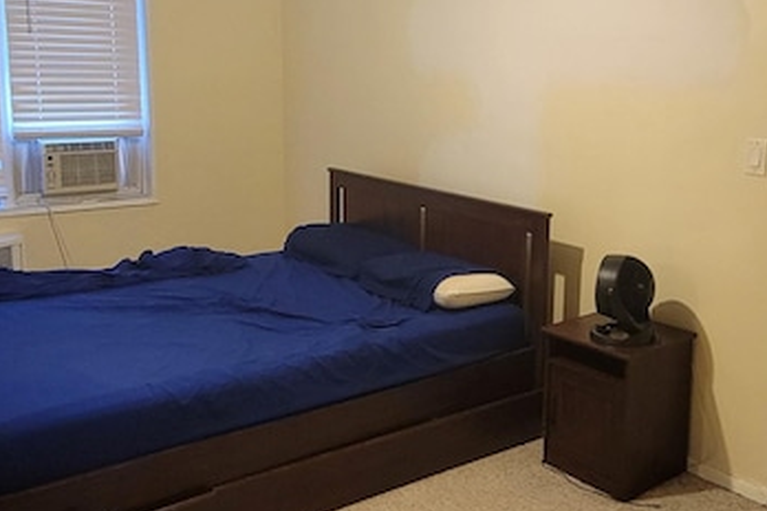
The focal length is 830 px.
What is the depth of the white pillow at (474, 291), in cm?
338.9
